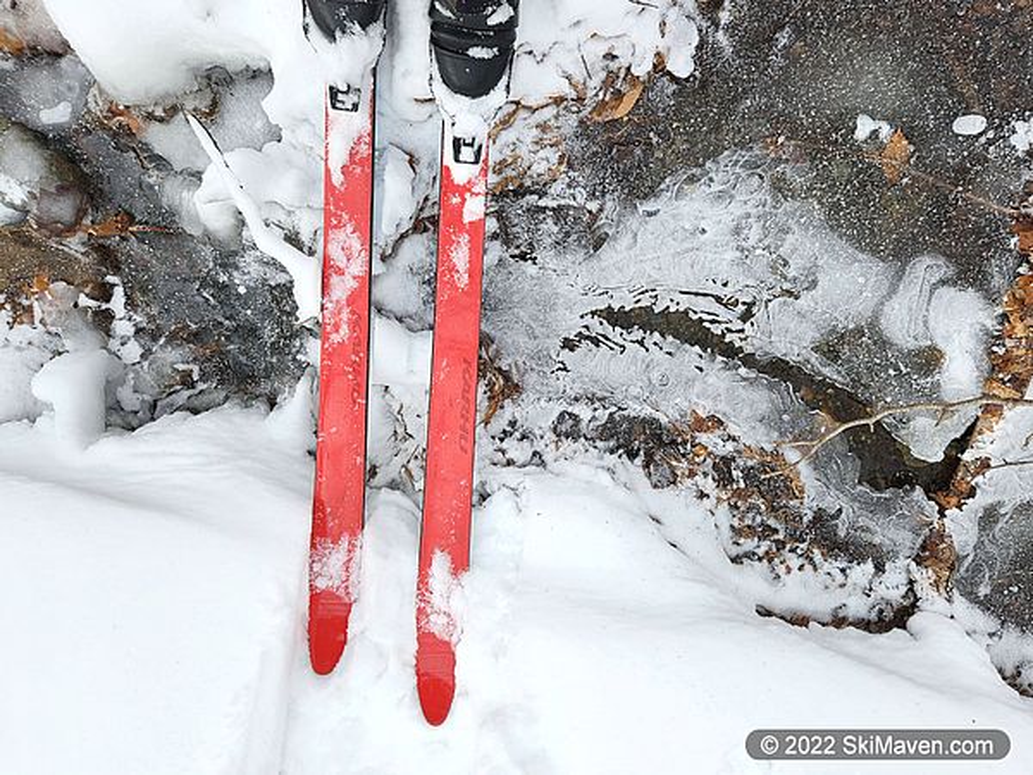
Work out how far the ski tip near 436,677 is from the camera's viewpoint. around 1.215 metres
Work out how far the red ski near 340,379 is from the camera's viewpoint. around 1.222 metres
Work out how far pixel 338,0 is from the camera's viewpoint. around 1.061 metres
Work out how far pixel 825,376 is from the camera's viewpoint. around 1.316 metres
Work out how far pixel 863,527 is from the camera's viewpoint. around 1.339 metres
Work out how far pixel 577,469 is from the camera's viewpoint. around 1.342 metres
